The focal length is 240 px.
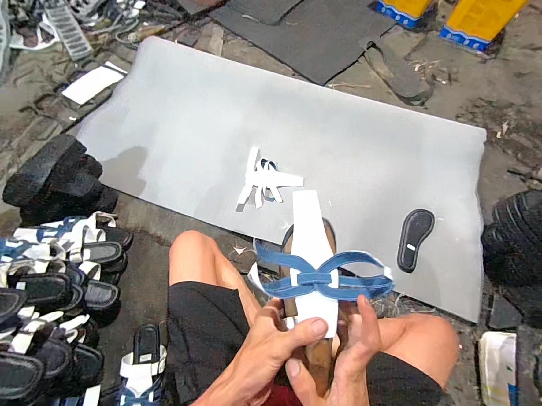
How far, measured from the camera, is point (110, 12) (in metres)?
1.15

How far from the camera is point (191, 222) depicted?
0.76 metres

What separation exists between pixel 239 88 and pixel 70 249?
2.612 ft

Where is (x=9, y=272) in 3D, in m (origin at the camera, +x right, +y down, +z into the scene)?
(-0.482, 0.128, 0.436)

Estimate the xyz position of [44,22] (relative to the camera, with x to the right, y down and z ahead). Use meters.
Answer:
(-1.046, -0.833, 1.092)

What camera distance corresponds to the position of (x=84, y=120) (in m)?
0.87

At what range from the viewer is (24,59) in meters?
1.04

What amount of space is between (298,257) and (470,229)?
0.72m

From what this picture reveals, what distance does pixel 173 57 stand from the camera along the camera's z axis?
100.6 cm

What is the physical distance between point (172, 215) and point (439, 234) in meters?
0.86

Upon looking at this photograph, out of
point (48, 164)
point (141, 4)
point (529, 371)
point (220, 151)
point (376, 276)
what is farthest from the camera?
point (141, 4)

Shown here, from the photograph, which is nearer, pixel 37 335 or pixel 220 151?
pixel 37 335

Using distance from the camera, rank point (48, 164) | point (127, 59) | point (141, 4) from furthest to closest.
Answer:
point (141, 4) → point (127, 59) → point (48, 164)

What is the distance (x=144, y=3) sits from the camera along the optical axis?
1.15 m

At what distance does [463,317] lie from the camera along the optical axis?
25.98 inches

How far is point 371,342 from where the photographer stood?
250 mm

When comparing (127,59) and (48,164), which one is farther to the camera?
(127,59)

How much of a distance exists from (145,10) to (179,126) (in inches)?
28.71

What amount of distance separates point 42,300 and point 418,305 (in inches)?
35.55

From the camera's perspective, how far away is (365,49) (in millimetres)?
1114

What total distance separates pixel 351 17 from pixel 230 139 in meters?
0.90

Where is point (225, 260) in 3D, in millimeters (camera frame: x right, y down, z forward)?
(-118, 148, 608)

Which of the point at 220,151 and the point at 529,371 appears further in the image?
the point at 220,151
